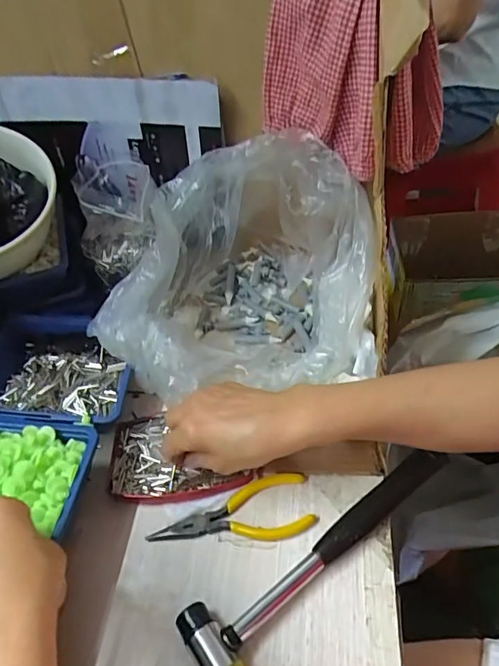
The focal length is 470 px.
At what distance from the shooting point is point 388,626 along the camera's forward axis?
30.4cm

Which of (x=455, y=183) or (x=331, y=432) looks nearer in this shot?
(x=331, y=432)

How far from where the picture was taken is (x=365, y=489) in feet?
1.205

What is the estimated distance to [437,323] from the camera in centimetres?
57.2

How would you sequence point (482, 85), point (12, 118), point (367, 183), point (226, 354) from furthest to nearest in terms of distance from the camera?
point (482, 85), point (12, 118), point (226, 354), point (367, 183)

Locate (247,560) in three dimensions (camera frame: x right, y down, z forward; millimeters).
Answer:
(-1, 169, 346)

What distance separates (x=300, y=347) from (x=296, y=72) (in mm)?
253

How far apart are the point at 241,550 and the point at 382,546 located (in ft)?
0.342

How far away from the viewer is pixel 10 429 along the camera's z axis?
0.382m

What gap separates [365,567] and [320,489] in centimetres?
6.5

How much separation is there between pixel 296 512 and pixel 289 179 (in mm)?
301

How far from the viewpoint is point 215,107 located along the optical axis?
1.515 feet

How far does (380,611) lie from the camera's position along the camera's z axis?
31.1cm

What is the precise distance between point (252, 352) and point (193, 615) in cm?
22.3

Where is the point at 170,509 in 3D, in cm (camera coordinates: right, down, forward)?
(-6.4, 14.3, 37.7)

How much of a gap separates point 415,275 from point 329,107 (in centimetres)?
81.9

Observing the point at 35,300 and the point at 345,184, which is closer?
the point at 345,184

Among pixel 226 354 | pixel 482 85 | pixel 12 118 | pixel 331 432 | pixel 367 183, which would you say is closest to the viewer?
pixel 331 432

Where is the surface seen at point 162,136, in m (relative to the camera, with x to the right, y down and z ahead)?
(-0.092, -0.207, 0.495)

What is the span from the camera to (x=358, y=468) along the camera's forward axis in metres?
0.382

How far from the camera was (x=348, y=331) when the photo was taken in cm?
40.4

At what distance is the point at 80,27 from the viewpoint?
0.446 m

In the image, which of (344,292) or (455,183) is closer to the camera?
(344,292)
